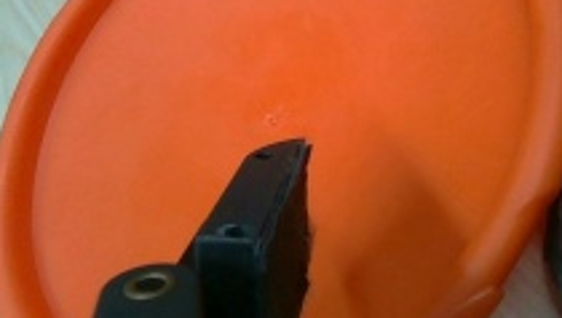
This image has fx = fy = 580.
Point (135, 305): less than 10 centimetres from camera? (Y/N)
Y
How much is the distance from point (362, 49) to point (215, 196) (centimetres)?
4.7 centimetres
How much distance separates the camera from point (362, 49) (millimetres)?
132 millimetres
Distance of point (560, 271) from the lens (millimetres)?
83 millimetres
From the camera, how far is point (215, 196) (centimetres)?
13.6 centimetres
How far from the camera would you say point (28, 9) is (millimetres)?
237 millimetres
